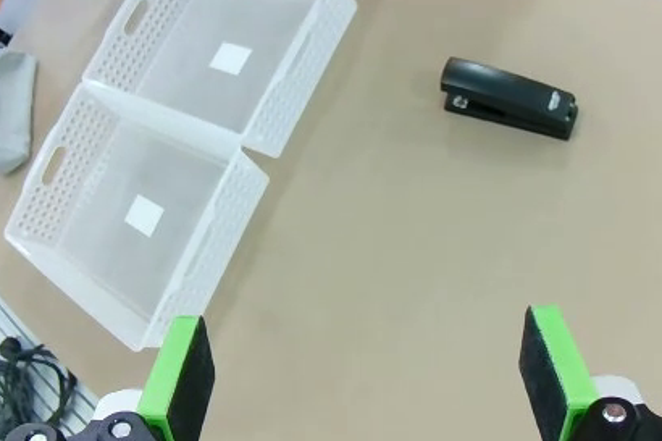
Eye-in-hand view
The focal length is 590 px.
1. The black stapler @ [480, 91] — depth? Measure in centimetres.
47.7 centimetres.
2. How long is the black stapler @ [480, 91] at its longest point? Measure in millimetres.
118 millimetres.
